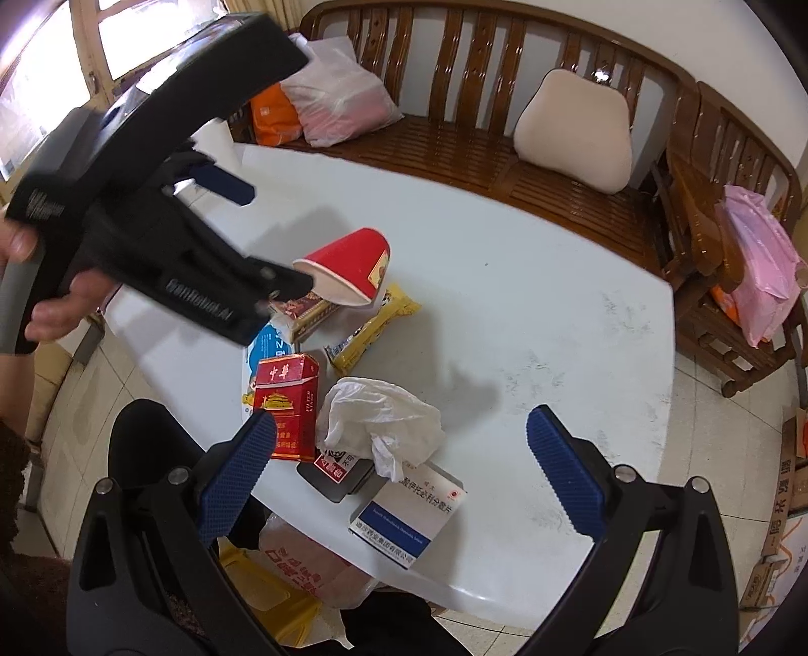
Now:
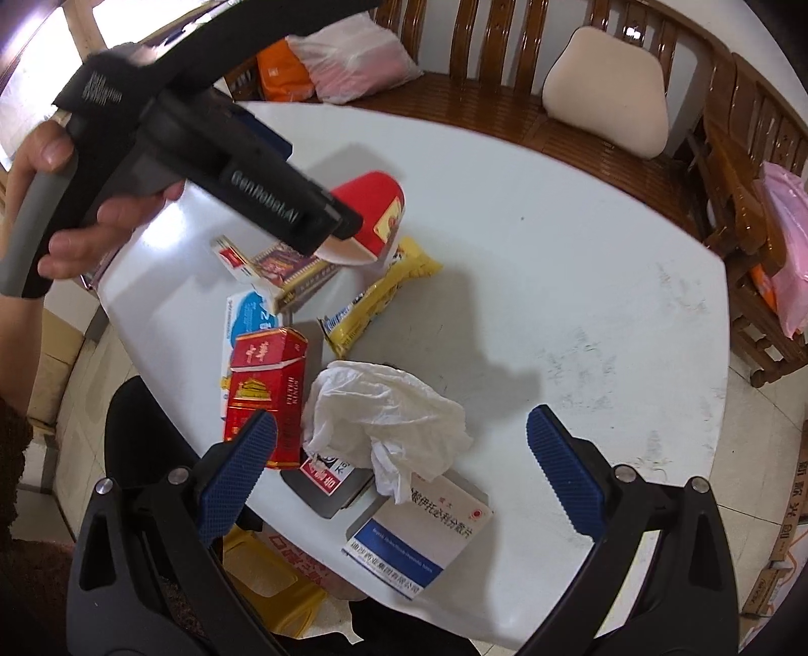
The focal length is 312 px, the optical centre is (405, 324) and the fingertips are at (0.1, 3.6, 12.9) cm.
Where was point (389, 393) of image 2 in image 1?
[385, 399]
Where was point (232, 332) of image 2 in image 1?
[250, 358]
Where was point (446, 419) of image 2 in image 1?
[427, 418]
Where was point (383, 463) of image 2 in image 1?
[381, 452]
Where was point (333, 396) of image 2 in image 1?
[344, 403]
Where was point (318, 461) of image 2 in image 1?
[329, 456]
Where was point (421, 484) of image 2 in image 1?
[410, 471]
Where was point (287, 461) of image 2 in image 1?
[306, 456]
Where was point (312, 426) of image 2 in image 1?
[326, 427]
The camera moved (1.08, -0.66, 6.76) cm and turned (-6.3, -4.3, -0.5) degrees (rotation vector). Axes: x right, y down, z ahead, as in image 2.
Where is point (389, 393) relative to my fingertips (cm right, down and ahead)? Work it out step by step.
Same point in image 1: (385, 399)
Lens distortion: small
Without the rotation = (385, 399) rotated by (6.3, 4.3, 0.5) degrees = (408, 363)
Disparity in y = 363 - 393 = -30 px
Pixels from centre = 363 - 324 = 39 px
Depth = (focal length * move down - pixels from centre * move ahead) / disparity = (312 * (-0.66) - 39 * 6.76) / (-30) = (-205.92 - 263.64) / (-30) = -469.56 / (-30) = 15.7 cm
Right of the camera = (x - centre x) * depth / focal length = (389 - 405) * 15.7 / 312 = -0.8 cm
Down from the camera = (y - centre y) * depth / focal length = (393 - 324) * 15.7 / 312 = 3.5 cm
Offset = (right, down, depth) - fingertips = (-0.8, 3.5, 15.7) - (0.1, 3.6, 12.9) = (-0.9, -0.1, 2.8) cm
If I closed now, would that point be between the fingertips? no
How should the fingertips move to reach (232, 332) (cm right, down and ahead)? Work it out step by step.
Same point in image 1: (250, 358)
Lens distortion: too large to triangulate
Estimated depth ~ 23.4 cm
Right of the camera ~ -14.6 cm
Down from the camera ~ 0.7 cm
Offset = (right, down, depth) - fingertips = (-14.6, 0.7, 23.4) - (0.1, 3.6, 12.9) = (-14.7, -2.9, 10.5) cm
If I closed now, would that point be between the fingertips? no
